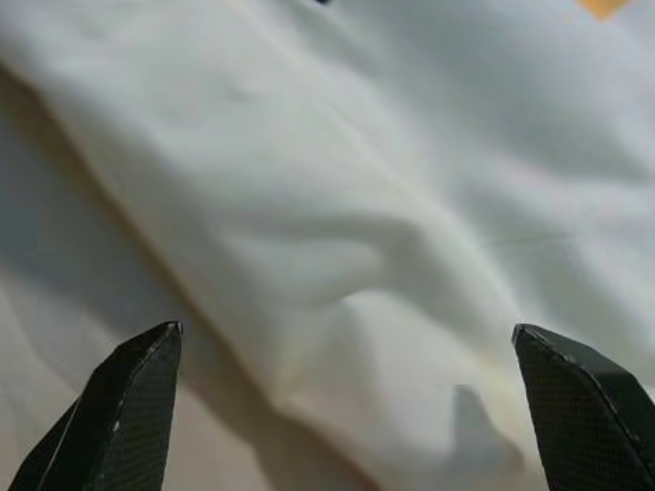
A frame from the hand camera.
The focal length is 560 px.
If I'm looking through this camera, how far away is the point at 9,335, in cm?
12.1 cm
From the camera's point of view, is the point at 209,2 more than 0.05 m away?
Yes
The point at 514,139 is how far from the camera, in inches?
5.5 in
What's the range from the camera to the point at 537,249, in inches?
5.4 in
